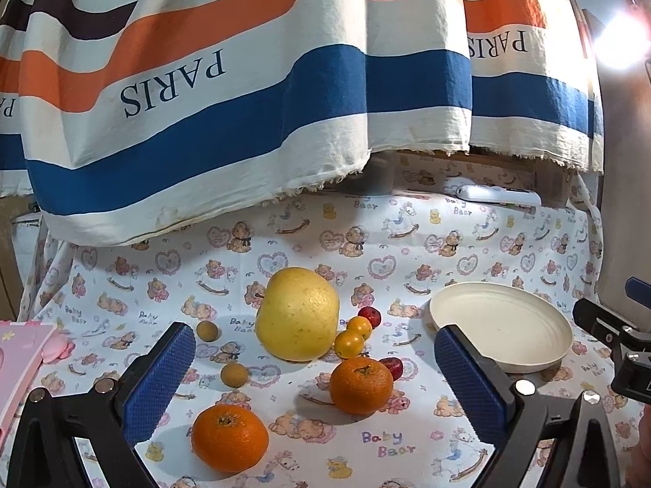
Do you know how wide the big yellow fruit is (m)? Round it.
0.07
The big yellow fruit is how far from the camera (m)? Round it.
0.23
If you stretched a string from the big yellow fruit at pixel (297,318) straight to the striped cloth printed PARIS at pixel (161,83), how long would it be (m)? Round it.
0.28
